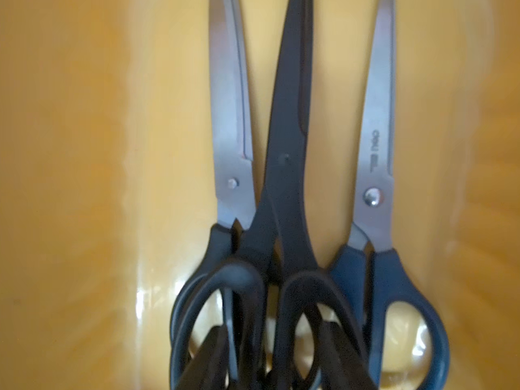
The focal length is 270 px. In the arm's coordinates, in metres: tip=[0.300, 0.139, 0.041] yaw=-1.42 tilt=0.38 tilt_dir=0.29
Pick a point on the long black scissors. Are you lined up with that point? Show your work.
Long black scissors: at (243, 274)
Spot straight below the gripper: (271, 333)
Offset right in the image ≈ -0.010 m
Offset up in the image ≈ 0.020 m
Image right, in the arm's axes = (cos(yaw), sin(yaw)) = (cos(-1.42), sin(-1.42)) = (0.150, -0.989)
Image up, in the arm's axes = (-sin(yaw), cos(yaw)) = (0.989, 0.150)
Move = offset right · image right + offset up · image up = -0.010 · (0.150, -0.989) + 0.020 · (0.989, 0.150) = (0.018, 0.013) m
Target = tip + move = (0.300, 0.139) + (0.018, 0.013) = (0.318, 0.152) m
Distance to move = √(0.018² + 0.013²) = 0.022 m
Lined up (within 0.02 m)? 0.022 ≥ 0.02, so no
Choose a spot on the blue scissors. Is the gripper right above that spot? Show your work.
Blue scissors: at (394, 288)
Spot straight below the gripper: (271, 333)
Offset right in the image ≈ 0.047 m
Offset up in the image ≈ 0.013 m
Image right, in the arm's axes = (cos(yaw), sin(yaw)) = (cos(-1.42), sin(-1.42)) = (0.150, -0.989)
Image up, in the arm's axes = (-sin(yaw), cos(yaw)) = (0.989, 0.150)
Move = offset right · image right + offset up · image up = 0.047 · (0.150, -0.989) + 0.013 · (0.989, 0.150) = (0.020, -0.045) m
Target = tip + move = (0.300, 0.139) + (0.020, -0.045) = (0.320, 0.094) m
Distance to move = √(0.020² + (-0.045)²) = 0.049 m
Lined up (within 0.02 m)? 0.049 ≥ 0.02, so no
